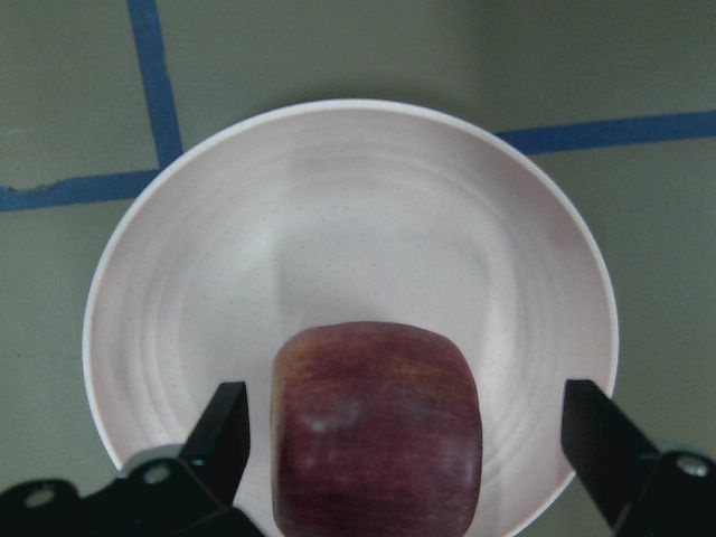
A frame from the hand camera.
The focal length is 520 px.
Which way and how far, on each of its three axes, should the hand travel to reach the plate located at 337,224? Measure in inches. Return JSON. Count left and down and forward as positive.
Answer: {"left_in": 0.9, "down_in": -1.8, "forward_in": 2.0}
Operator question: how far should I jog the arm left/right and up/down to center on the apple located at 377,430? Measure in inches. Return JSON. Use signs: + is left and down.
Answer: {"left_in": 0.3, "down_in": 0.1}
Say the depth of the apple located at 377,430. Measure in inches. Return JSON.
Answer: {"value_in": 5.7}
